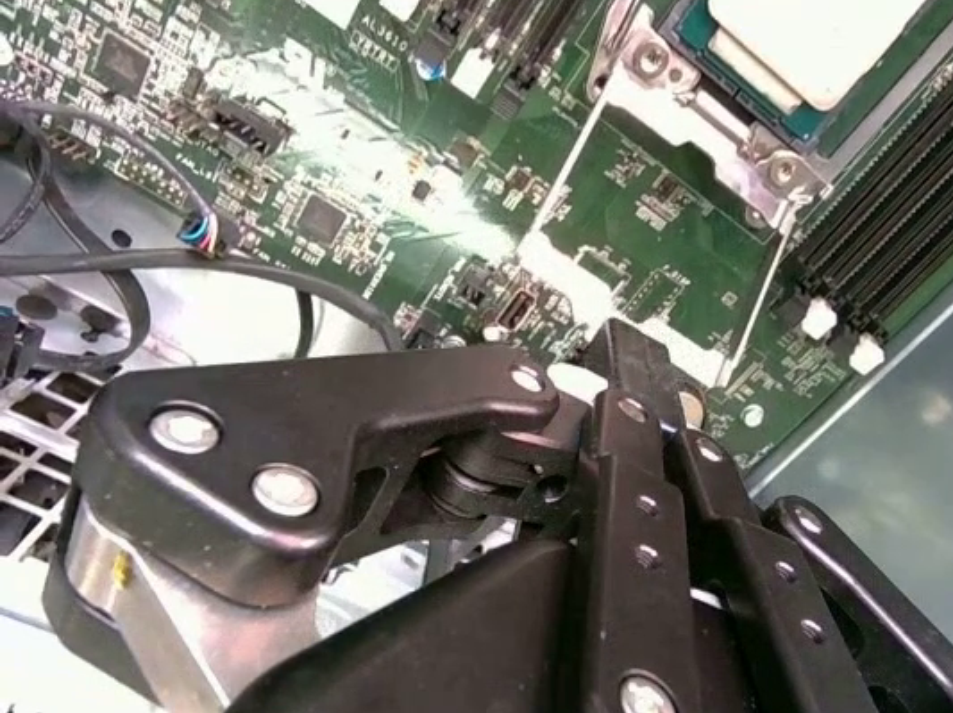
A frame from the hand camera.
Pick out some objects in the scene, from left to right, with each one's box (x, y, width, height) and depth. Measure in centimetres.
- black cable: [0, 118, 52, 125]; 17.9 cm
- black cable: [36, 177, 116, 196]; 19.5 cm
- black cable: [293, 291, 22, 68]; 21.8 cm

